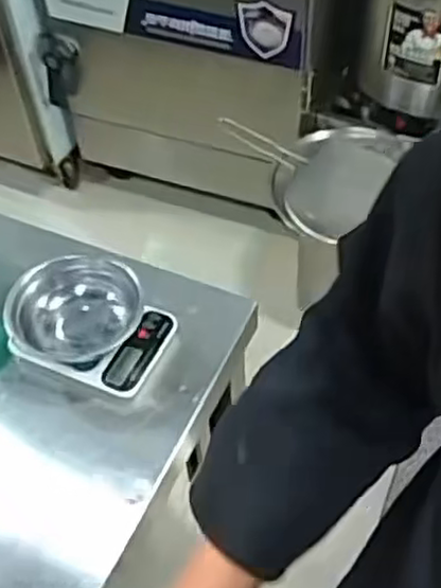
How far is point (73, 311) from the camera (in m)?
0.86
